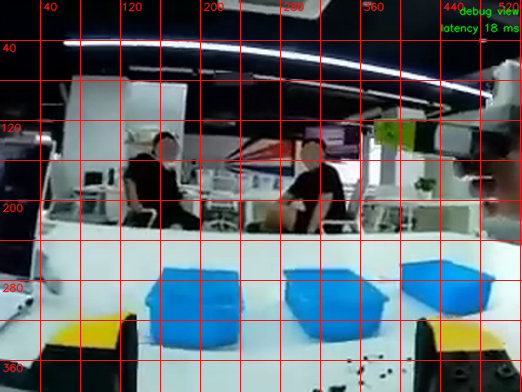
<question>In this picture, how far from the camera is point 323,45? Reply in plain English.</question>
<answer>From the lens, point 323,45 is about 370.3 cm away.</answer>
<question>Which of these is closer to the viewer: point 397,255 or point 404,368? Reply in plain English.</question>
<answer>Of point 397,255 and point 404,368, the camera is closer to point 404,368.</answer>
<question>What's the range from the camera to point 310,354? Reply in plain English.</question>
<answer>Seen from the camera, point 310,354 lies at a depth of 38.3 cm.</answer>
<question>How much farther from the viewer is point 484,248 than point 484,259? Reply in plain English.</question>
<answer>The distance from the camera to point 484,248 exceeds that to point 484,259 by 16.3 cm.</answer>
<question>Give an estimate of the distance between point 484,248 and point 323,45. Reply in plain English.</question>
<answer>The distance from point 484,248 to point 323,45 is 331.3 cm.</answer>
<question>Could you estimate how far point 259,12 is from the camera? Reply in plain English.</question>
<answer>Point 259,12 sits 300.4 cm from the camera.</answer>
